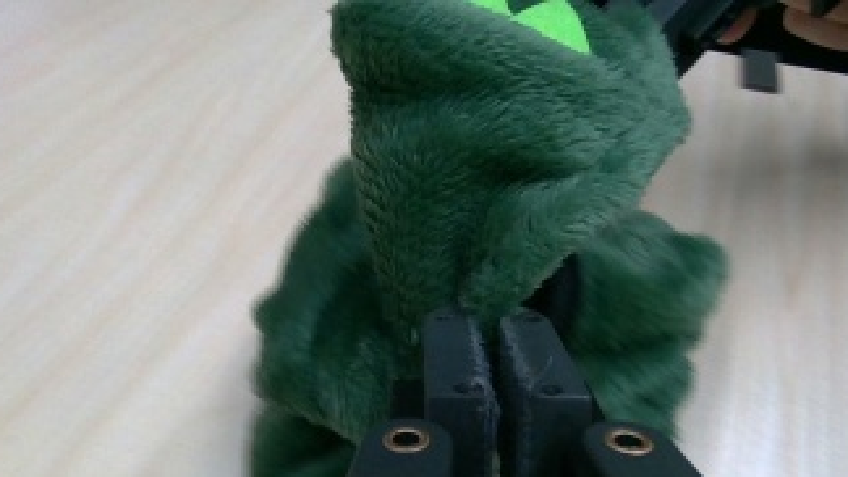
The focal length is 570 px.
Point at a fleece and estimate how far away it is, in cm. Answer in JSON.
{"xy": [493, 213], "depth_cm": 10.4}
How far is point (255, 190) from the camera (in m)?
0.269
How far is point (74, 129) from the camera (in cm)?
30.0
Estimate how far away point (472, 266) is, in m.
0.110
